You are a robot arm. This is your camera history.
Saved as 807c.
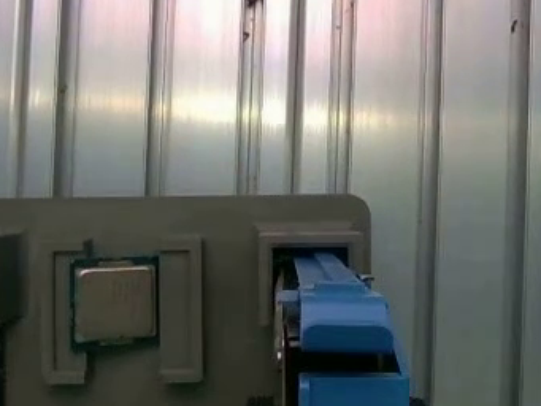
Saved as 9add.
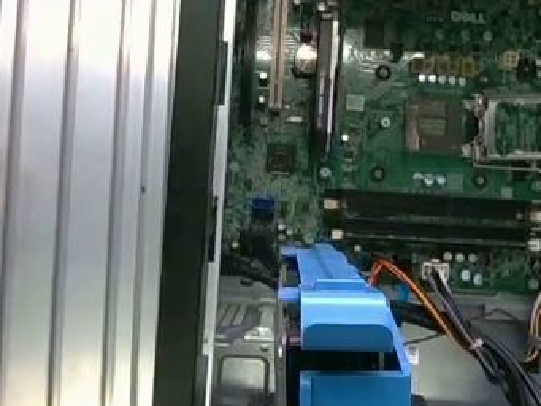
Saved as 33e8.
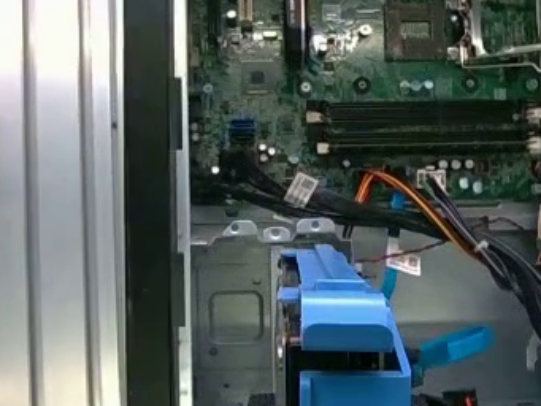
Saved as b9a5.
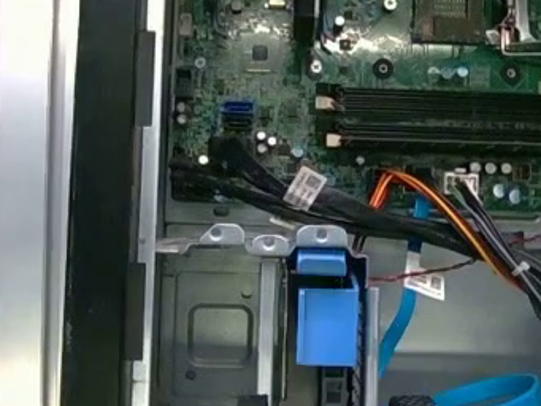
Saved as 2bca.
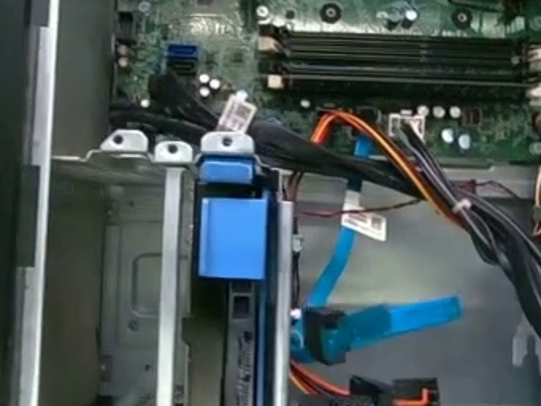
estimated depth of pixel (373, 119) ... 33 centimeters
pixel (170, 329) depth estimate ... 21 centimeters
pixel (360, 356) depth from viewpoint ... 36 centimeters
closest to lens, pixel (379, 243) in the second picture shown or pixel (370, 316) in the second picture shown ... pixel (370, 316) in the second picture shown
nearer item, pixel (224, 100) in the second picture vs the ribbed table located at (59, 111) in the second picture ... pixel (224, 100) in the second picture
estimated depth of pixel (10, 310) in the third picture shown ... 44 centimeters
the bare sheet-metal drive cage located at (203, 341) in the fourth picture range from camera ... 37 centimeters
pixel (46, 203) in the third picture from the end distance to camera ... 45 centimeters
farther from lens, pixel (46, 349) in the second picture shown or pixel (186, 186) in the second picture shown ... pixel (46, 349) in the second picture shown
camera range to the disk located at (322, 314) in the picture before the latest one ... 22 centimeters
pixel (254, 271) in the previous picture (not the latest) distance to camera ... 37 centimeters
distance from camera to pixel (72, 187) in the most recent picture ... 30 centimeters
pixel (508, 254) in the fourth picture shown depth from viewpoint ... 30 centimeters
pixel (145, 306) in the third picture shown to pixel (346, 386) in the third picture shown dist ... 17 centimeters
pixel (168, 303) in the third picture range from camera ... 27 centimeters
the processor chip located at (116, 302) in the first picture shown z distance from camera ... 26 centimeters
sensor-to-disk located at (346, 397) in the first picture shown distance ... 12 centimeters
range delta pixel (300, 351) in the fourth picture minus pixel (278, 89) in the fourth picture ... -14 centimeters
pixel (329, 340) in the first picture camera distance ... 12 centimeters
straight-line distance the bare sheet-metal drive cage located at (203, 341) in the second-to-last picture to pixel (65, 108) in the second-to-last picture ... 16 centimeters
